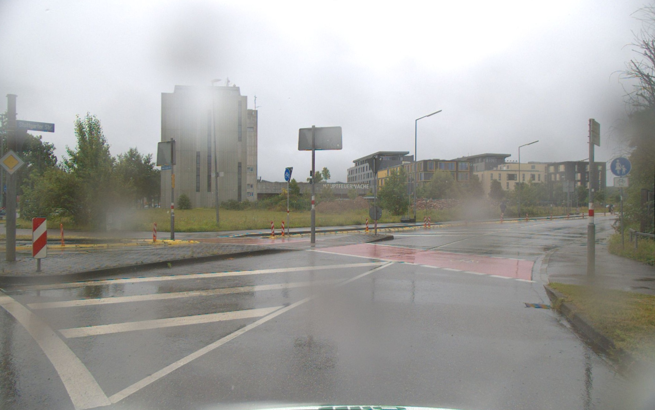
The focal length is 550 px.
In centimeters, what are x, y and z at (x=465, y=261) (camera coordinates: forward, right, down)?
(1603, 387, 165)

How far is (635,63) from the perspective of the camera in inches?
269

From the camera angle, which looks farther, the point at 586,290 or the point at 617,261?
the point at 617,261

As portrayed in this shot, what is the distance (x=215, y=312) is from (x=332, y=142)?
43.1 feet

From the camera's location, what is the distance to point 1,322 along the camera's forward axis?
1030 cm

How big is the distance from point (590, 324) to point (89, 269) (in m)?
9.15

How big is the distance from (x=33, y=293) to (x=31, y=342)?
974 mm

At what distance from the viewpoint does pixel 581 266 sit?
1462 centimetres

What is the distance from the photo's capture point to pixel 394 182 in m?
59.5

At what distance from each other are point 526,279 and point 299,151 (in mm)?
11004

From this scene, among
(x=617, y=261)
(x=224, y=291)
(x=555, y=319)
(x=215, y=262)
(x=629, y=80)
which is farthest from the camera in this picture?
(x=617, y=261)

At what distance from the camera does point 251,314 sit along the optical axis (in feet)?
26.2

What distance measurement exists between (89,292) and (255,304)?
429 centimetres

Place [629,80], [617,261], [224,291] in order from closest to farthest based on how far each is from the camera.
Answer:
[629,80], [224,291], [617,261]

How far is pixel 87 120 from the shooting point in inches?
1248

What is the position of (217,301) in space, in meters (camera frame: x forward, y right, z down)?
(8.79, -1.84, 1.52)

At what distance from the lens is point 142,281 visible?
11.0m

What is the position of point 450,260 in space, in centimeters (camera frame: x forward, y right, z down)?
(1588, 340, 163)

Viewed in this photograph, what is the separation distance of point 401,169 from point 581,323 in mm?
51345

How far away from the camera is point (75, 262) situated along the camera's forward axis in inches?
430

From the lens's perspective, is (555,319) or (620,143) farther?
(555,319)

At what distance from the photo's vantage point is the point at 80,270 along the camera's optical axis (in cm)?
1101
